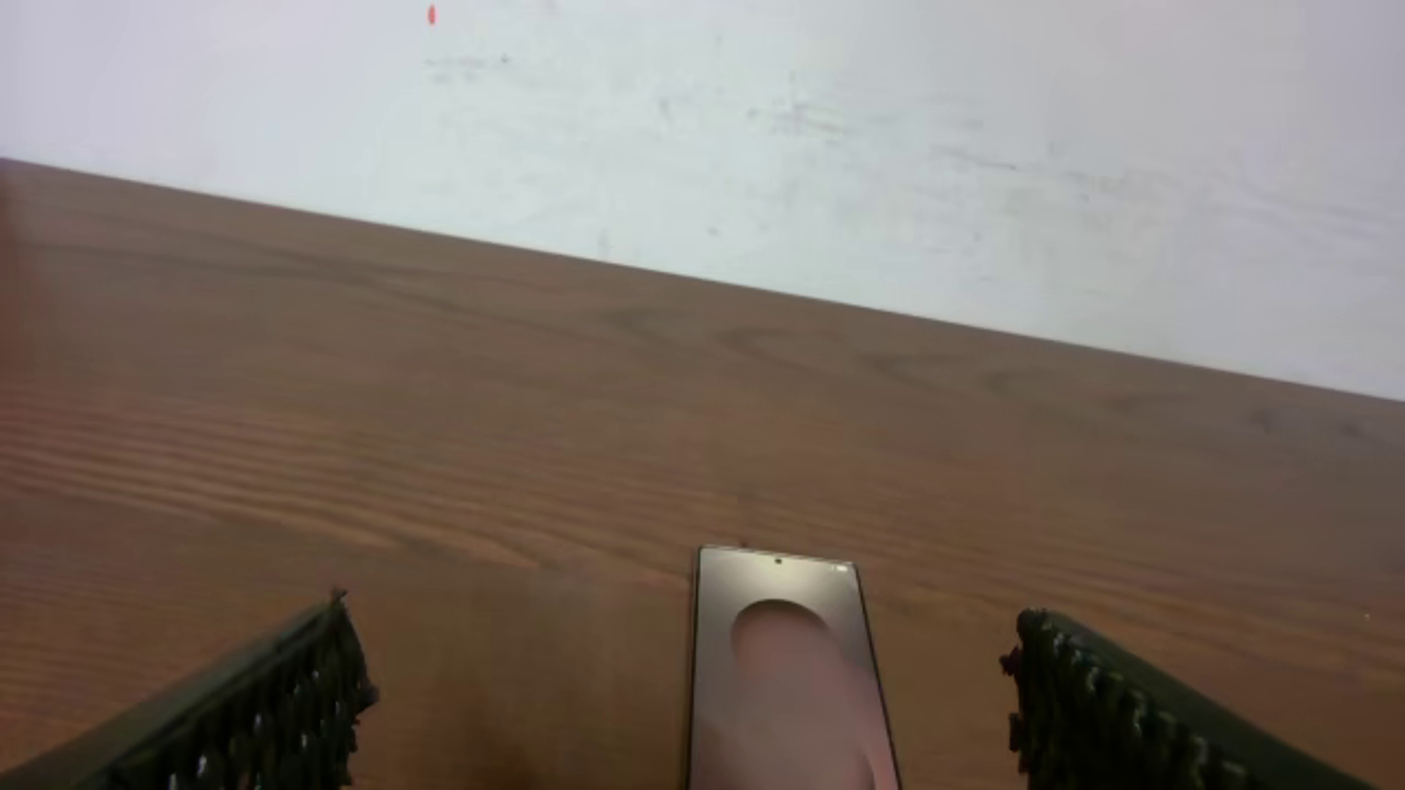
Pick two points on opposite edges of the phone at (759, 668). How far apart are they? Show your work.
Real size ~ 7.8 cm
Edges: (692, 668), (877, 668)
Size in pixels = 877 - 692 = 185 px
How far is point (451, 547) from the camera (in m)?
0.32
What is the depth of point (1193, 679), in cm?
33.0
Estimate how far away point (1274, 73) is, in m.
0.54
